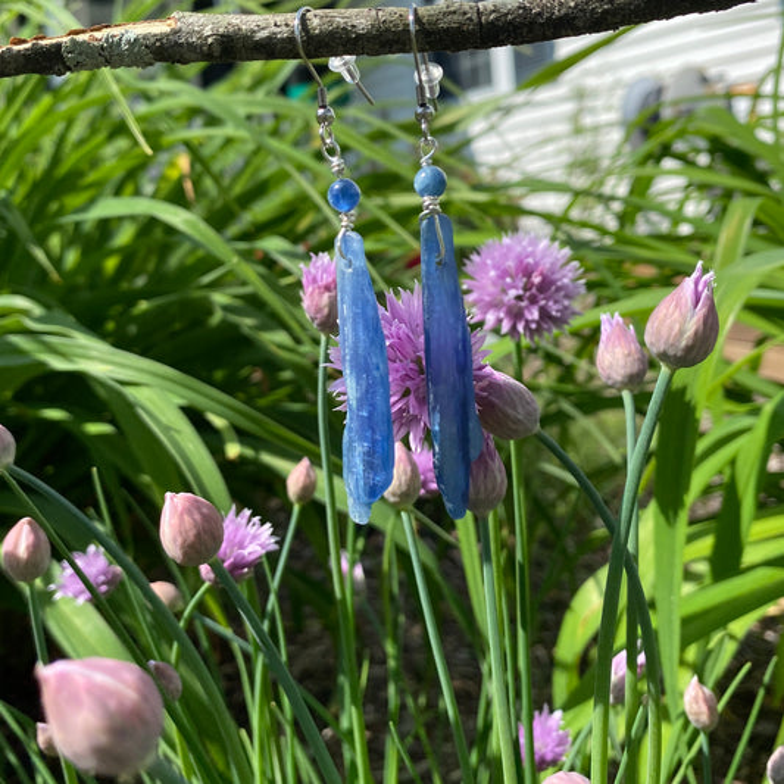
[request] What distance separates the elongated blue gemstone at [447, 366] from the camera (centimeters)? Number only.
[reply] 24.1
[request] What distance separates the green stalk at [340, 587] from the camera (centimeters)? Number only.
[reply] 31.7
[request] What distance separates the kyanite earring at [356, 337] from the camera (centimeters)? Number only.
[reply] 24.7
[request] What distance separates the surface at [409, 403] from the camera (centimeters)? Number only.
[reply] 25.9
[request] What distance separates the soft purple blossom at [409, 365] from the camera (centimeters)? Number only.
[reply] 25.9
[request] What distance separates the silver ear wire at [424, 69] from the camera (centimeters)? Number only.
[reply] 26.0
